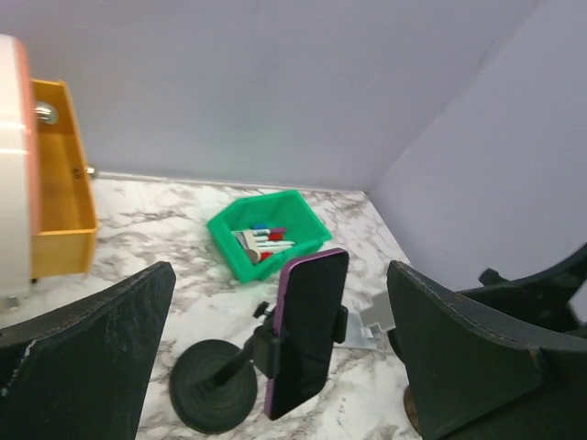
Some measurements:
How much is the distance from point [471, 82] to point [36, 73]? I need it in centimetres.

approx. 79.7 centimeters

quick check: point [247, 386] or point [354, 84] closer to cam?

point [247, 386]

Distance between point [247, 386] and point [354, 84] please
I need it in centimetres.

approx. 53.1 centimeters

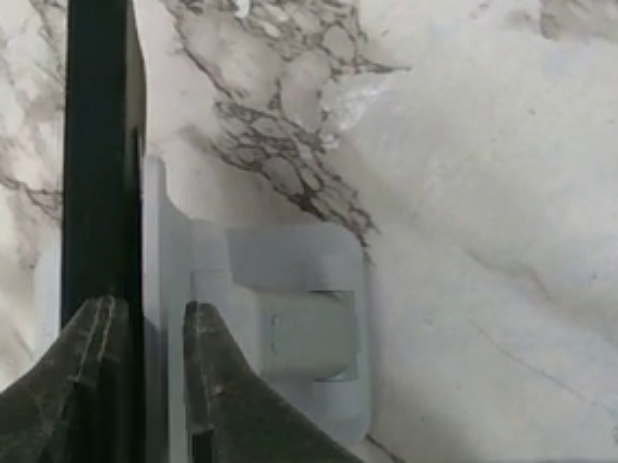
How much is the distance from point [258, 116] to point [343, 328]? I need it in centimetres.

approx. 7.6 centimeters

Distance between point [258, 186] and point [498, 169] please
I need it in centimetres.

approx. 7.1 centimeters

